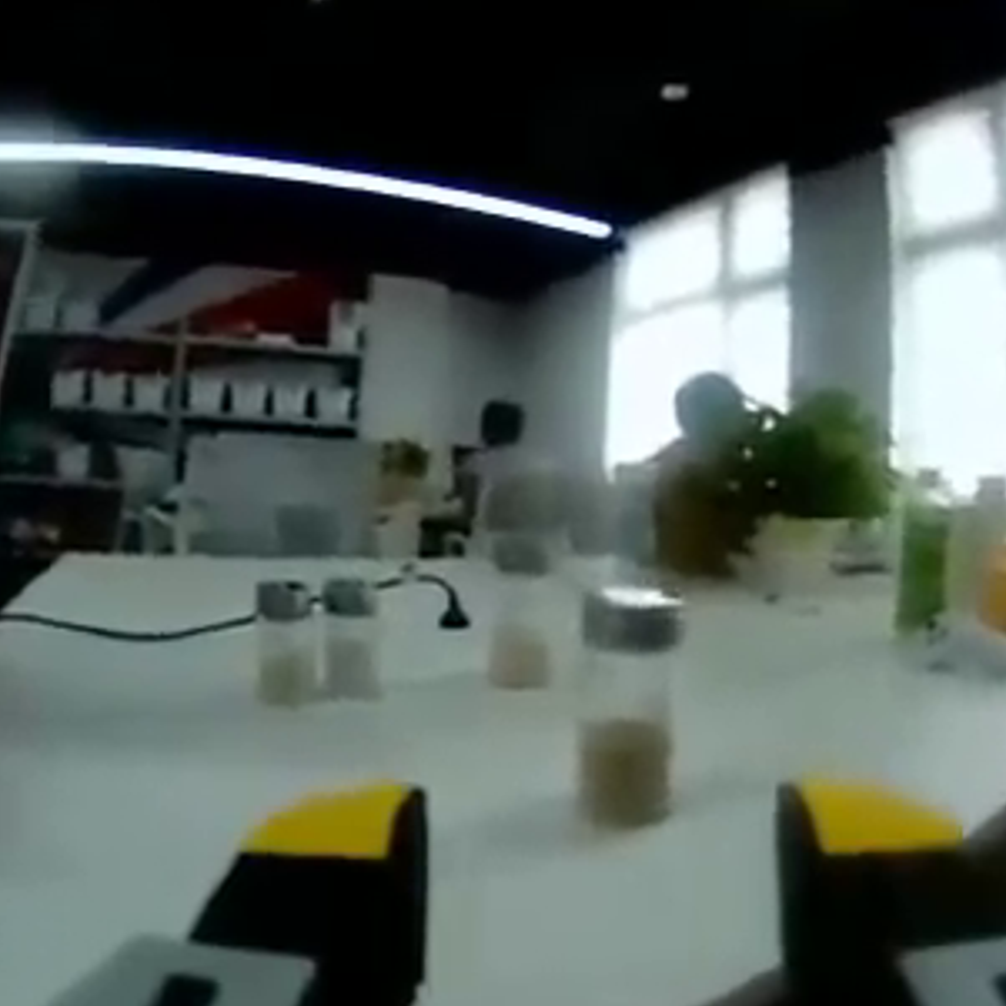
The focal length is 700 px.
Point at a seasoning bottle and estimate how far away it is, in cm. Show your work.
Position in the image: (630, 623)
Opposite edges: (583, 707), (670, 709)
Size in pixels = sqrt((670 - 583)^2 + (709 - 707)^2) = 87 px
True size ≈ 4.5 cm
Distance from the camera = focal length * true size / size in pixels = 700 * 4.5 / 87 = 36.2 cm
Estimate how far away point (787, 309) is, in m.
3.403
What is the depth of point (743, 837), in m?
0.328
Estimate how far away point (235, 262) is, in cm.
467.6
